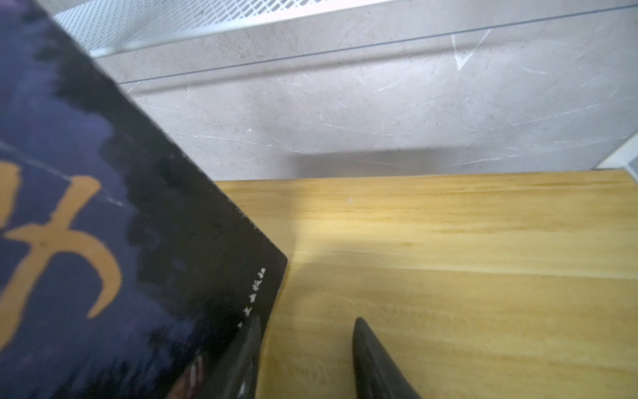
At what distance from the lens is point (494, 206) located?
0.393 feet

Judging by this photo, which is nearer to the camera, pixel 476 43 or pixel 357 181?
pixel 357 181

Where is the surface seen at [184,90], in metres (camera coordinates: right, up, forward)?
(-0.156, 0.135, 0.293)

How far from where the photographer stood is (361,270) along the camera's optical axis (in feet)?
0.375

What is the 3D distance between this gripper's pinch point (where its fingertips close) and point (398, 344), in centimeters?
4.1

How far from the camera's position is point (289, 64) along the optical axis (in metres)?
0.246

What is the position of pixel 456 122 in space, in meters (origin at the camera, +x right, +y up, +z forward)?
(0.183, 0.087, 0.268)

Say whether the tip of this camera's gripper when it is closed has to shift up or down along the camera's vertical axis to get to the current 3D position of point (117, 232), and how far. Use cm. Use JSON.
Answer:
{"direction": "up", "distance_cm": 4.3}

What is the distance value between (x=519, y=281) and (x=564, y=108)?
0.261m

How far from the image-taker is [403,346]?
0.308ft

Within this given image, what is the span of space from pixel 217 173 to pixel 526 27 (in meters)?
0.425

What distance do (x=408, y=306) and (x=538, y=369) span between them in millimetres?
46

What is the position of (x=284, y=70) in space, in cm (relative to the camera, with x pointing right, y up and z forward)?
(-2.3, 13.7, 25.3)

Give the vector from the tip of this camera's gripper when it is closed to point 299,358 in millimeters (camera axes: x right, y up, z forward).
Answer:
(-1, -15, 4)

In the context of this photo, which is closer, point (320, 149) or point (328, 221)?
point (328, 221)

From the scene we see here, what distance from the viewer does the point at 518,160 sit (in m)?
0.292

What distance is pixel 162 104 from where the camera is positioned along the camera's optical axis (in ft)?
1.036

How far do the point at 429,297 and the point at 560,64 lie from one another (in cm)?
26.5

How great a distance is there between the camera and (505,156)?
291 mm

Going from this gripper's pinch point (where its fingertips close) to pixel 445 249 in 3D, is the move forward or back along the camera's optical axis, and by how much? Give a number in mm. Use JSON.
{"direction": "forward", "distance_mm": 18}

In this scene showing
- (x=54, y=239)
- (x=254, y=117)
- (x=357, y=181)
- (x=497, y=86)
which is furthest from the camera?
(x=254, y=117)

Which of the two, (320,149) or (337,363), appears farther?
(320,149)

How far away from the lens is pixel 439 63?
0.224 meters

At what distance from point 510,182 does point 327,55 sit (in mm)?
194

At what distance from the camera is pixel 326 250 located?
12.4 cm

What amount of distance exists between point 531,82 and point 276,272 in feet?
0.996

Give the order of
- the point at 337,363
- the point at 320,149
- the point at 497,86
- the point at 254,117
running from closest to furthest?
the point at 337,363
the point at 497,86
the point at 254,117
the point at 320,149
